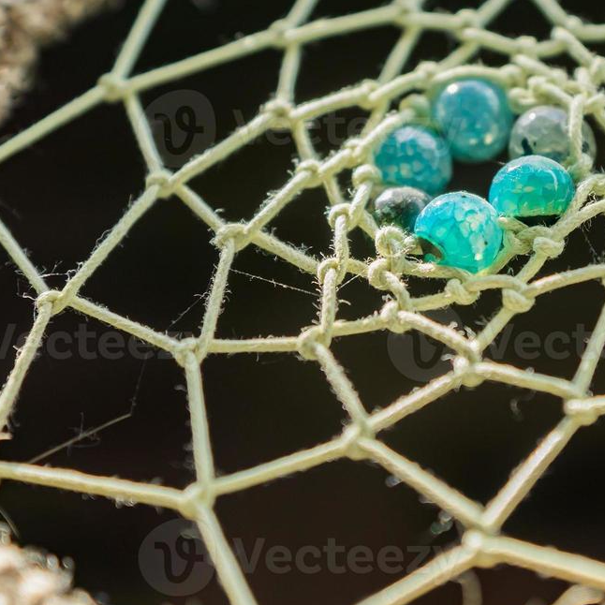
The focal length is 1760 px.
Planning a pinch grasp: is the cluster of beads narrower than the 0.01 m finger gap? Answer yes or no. No
